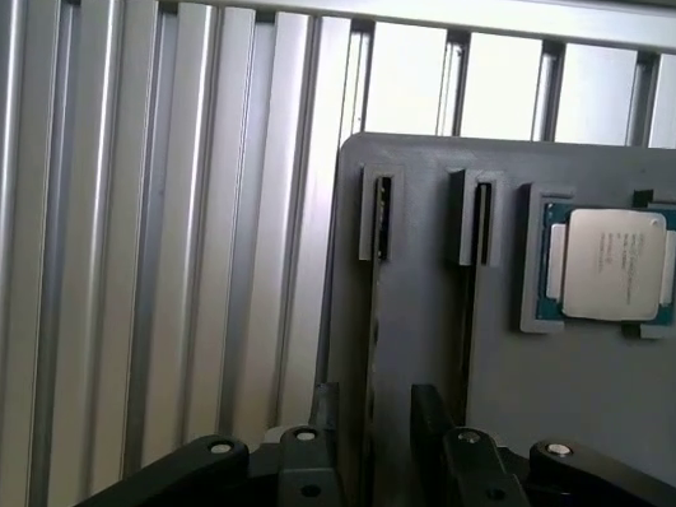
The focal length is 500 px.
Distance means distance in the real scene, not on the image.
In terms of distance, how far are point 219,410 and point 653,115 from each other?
224 millimetres

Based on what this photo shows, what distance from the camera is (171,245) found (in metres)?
0.213

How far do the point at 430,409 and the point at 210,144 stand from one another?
0.141 m

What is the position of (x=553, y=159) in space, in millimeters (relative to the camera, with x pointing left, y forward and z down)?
(-87, 203, -38)

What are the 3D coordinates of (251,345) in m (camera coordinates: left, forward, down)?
(0.037, 0.215, 0.040)

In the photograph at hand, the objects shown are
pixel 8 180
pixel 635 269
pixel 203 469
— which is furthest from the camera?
pixel 8 180

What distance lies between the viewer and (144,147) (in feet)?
0.692

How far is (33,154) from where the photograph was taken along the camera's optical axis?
210 mm

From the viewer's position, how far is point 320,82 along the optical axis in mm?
210

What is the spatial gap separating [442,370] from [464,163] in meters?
0.085

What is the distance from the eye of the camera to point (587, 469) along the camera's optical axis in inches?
3.69

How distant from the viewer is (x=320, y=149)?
0.692 feet

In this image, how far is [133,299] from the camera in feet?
0.700

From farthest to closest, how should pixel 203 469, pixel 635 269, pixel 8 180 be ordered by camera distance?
pixel 8 180
pixel 635 269
pixel 203 469

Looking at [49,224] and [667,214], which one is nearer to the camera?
[667,214]

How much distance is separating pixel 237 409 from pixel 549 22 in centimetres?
21.0

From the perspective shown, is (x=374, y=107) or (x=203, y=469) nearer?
(x=203, y=469)

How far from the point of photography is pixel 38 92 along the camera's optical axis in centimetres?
20.9

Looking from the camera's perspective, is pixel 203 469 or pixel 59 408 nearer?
pixel 203 469

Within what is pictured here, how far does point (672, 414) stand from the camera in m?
0.207

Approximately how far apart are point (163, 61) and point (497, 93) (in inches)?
5.55

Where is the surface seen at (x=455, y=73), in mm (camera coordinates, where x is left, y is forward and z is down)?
(-49, 211, -76)

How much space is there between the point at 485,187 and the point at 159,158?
134mm
